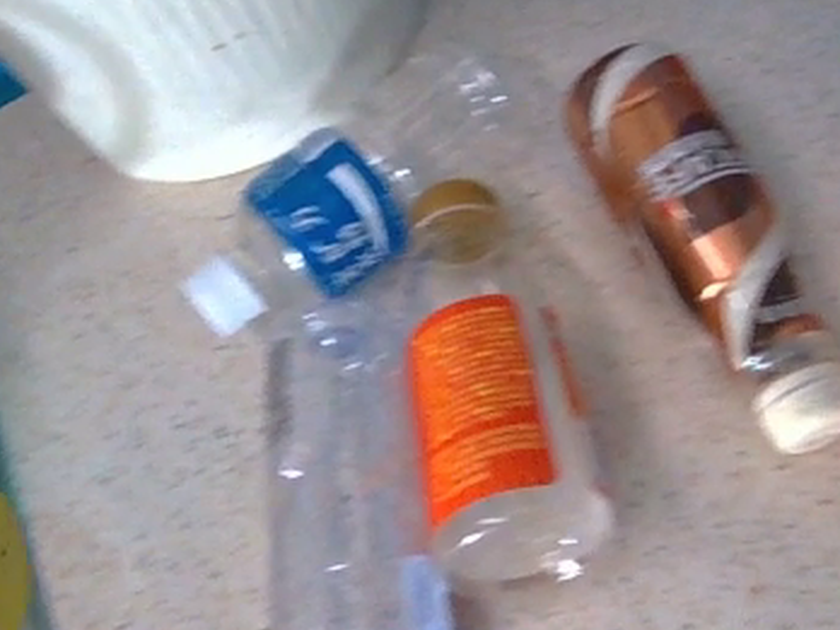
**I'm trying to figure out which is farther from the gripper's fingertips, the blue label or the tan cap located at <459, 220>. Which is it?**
The tan cap.

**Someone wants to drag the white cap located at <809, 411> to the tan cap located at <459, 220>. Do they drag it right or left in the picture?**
Left.

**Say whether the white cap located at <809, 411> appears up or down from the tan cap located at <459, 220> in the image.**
Down.

